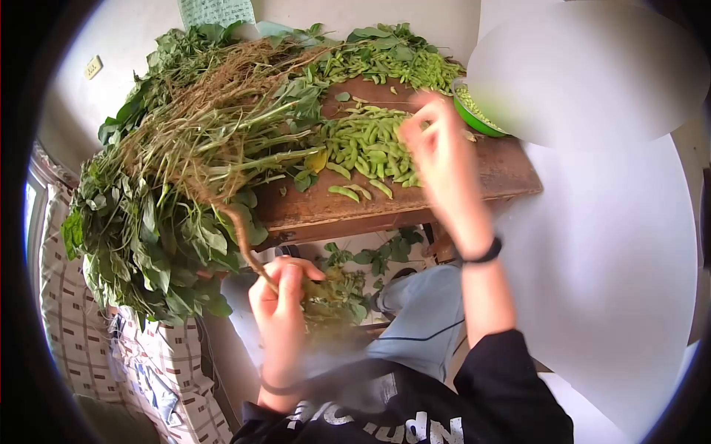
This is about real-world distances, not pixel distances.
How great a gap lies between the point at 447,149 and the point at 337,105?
35.1 cm

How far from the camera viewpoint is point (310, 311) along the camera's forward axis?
24.9cm

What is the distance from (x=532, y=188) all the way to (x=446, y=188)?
0.426 meters

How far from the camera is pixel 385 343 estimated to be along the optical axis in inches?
20.17

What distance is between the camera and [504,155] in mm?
500

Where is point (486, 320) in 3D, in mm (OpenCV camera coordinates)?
(175, 151, 289)

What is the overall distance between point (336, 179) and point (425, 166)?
0.660 ft

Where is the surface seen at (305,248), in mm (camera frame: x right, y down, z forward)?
(-336, 141, 1129)

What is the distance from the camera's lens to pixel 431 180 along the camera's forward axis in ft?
0.767

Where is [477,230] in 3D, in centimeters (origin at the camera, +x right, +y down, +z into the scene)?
(11.7, 1.1, 23.2)

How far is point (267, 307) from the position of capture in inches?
7.46

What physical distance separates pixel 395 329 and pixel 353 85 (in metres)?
0.643

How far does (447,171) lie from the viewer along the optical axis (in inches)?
8.74

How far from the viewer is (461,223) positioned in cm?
23.3

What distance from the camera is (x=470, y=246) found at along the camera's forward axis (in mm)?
238

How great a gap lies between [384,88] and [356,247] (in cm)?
83.1

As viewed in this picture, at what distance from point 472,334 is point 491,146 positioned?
443 millimetres

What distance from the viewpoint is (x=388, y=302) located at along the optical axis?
36.40 inches
